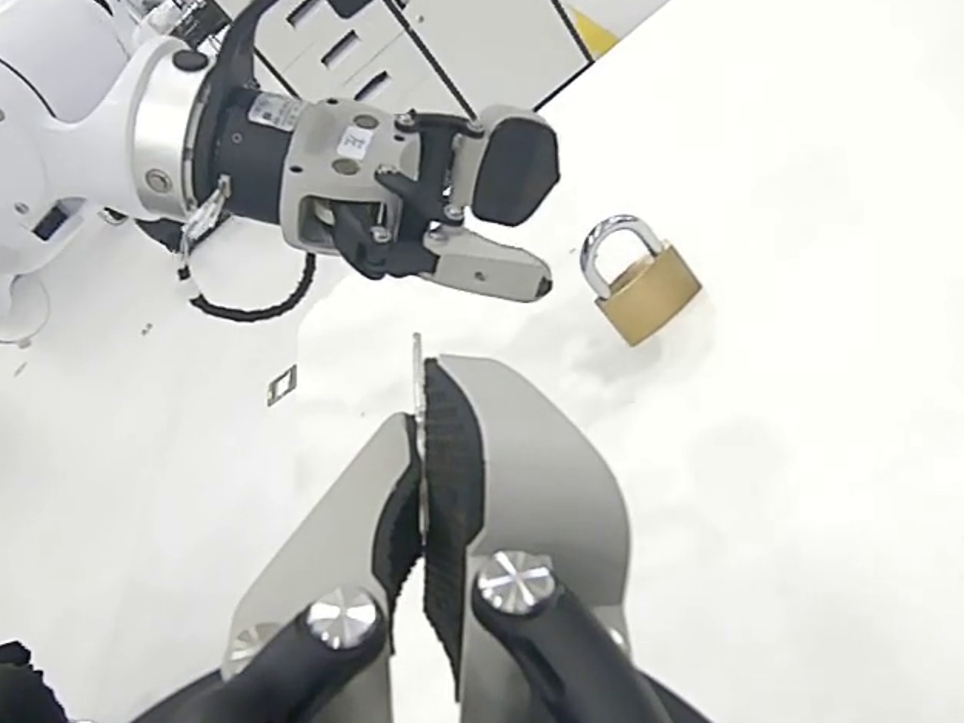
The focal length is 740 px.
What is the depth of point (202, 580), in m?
2.222
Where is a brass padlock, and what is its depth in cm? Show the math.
Position in the image: (658, 285)
Endpoints: (596, 302), (668, 244)
Span in pixels = √((668 − 596)² + (302 − 244)²) = 92 px
Physical span ≈ 4.3 cm
Depth = focal length × physical span ÷ span in pixels = 740 × 4.3 ÷ 92 = 34.6 cm
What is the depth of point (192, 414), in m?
2.998
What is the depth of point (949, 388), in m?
0.248
